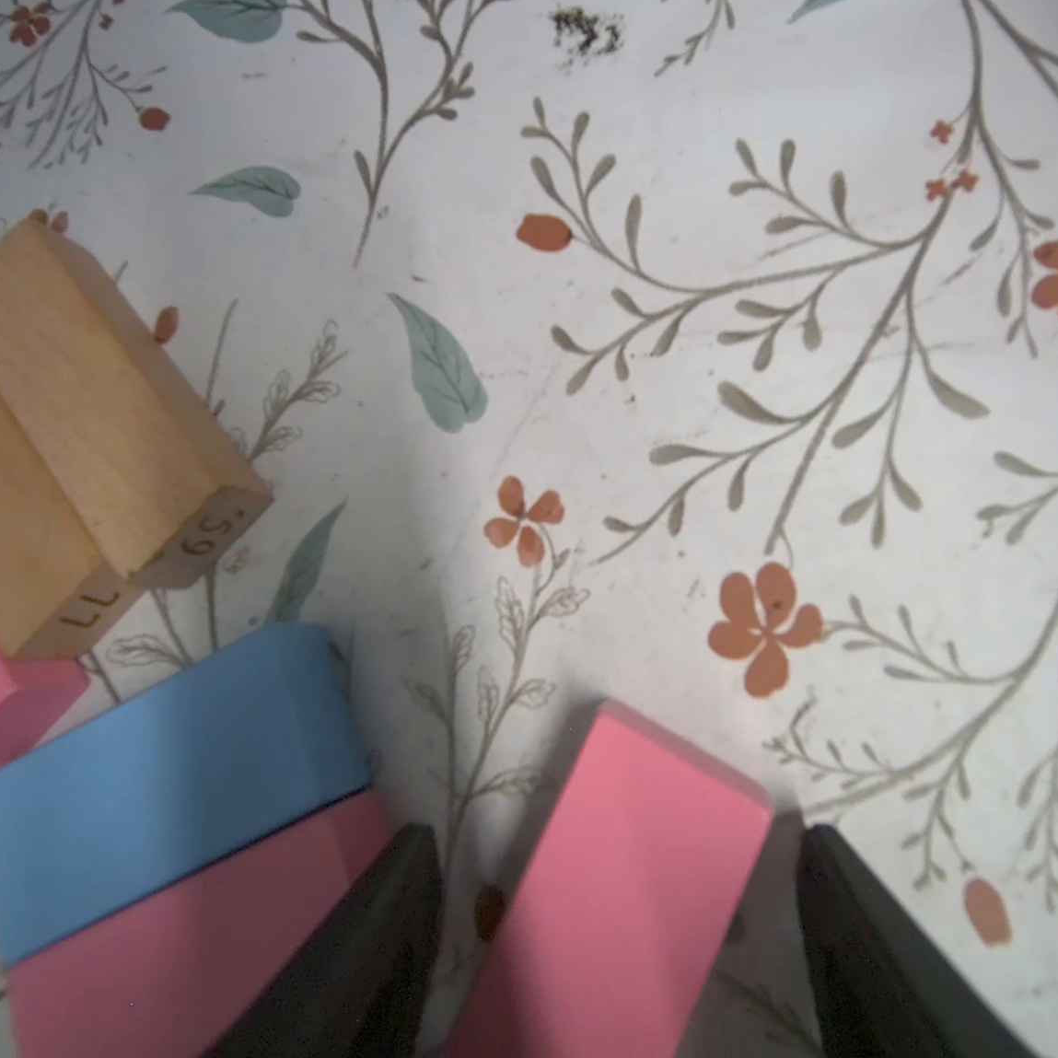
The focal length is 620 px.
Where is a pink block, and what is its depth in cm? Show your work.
Location: (617, 922)
Edge pixels: (524, 876), (713, 963)
Span in pixels = sqrt((713 - 524)**2 + (963 - 876)**2) = 208 px
Physical span ~ 2.9 cm
Distance from the camera = focal length * physical span / span in pixels = 620 * 2.9 / 208 = 8.6 cm
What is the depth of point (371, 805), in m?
0.11
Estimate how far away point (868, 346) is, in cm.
11.1
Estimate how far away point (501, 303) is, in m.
0.12
